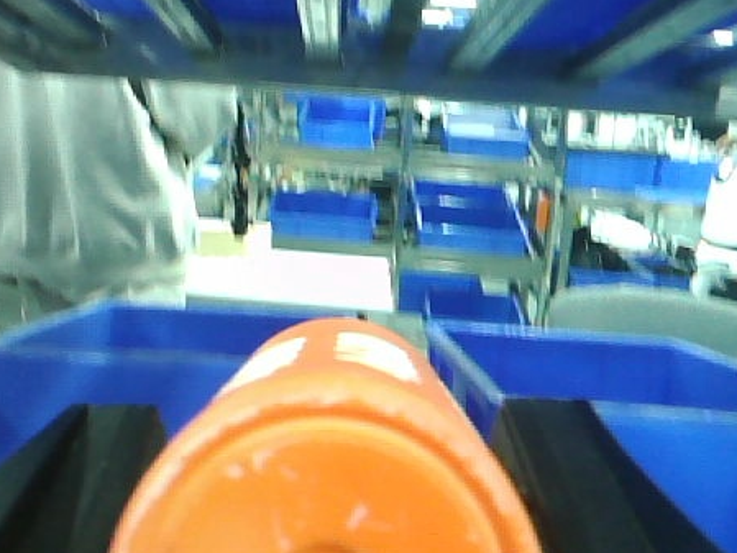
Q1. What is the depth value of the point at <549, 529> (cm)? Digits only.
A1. 9.8

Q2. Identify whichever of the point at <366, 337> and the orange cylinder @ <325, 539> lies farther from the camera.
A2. point at <366, 337>

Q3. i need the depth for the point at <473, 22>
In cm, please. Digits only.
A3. 77.7

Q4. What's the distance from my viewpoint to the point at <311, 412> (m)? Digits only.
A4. 0.092

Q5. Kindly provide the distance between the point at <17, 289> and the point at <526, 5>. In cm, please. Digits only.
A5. 110.3

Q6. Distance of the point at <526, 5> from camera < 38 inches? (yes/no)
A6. yes

